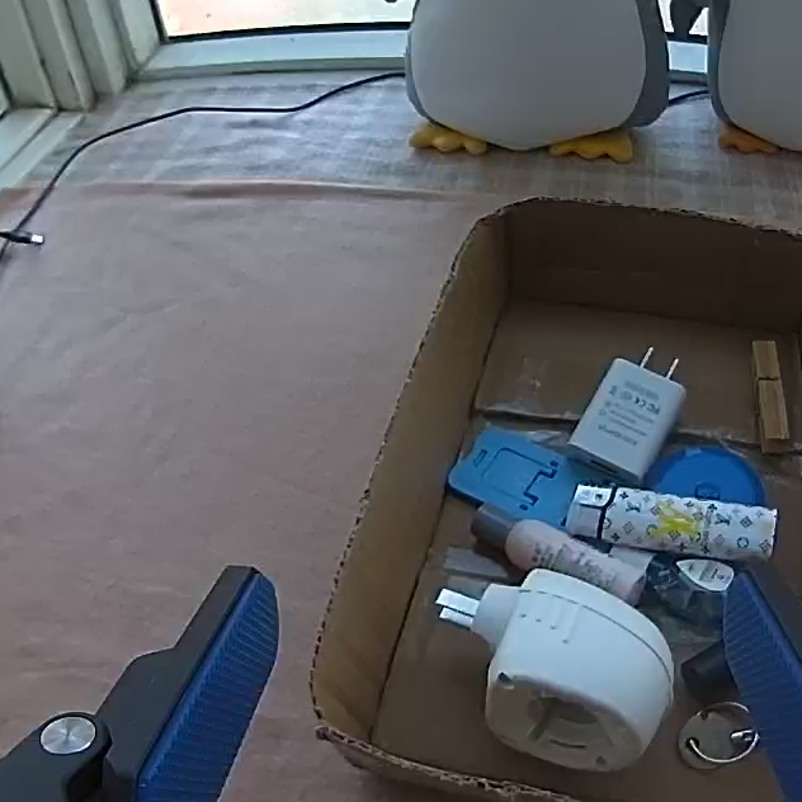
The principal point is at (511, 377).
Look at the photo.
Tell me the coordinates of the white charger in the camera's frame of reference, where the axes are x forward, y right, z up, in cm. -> (32.6, 5.3, -1.4)
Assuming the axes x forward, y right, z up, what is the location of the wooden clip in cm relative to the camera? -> (34.1, 12.3, -0.8)
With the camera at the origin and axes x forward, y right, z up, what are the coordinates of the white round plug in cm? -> (22.1, 2.3, -8.5)
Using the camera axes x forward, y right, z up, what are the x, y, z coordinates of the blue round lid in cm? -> (31.5, 8.2, -4.4)
